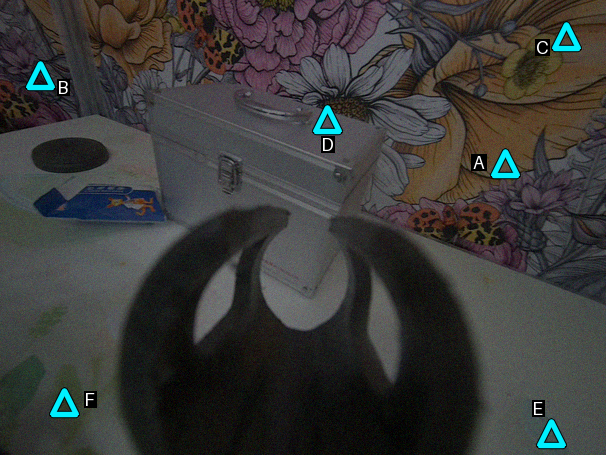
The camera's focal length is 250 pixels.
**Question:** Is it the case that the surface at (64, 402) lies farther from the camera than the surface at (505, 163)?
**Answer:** No.

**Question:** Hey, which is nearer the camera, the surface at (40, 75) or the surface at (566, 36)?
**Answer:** The surface at (566, 36).

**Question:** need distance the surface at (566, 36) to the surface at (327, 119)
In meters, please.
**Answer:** Approximately 0.304 m.

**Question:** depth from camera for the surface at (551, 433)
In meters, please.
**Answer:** Approximately 0.254 m.

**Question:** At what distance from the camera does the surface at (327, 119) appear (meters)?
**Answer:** Approximately 0.315 m.

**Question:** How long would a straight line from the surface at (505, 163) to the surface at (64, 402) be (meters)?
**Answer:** Approximately 0.595 m.

